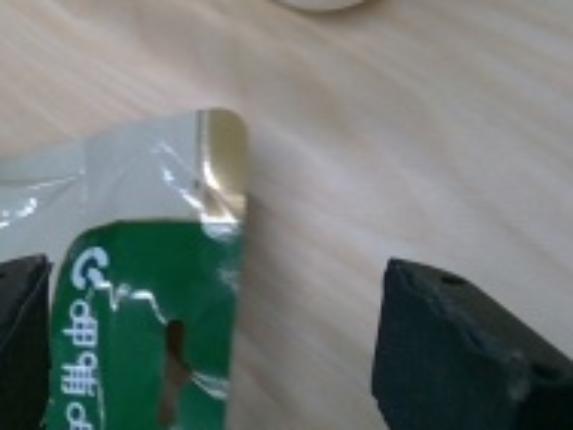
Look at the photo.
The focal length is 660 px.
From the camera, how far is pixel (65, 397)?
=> About 14.9 cm
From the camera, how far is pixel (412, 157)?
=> About 17.7 cm
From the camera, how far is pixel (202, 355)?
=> About 14.1 cm
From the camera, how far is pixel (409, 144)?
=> About 17.8 cm
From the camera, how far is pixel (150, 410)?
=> About 13.9 cm
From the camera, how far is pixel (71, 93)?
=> About 19.9 cm
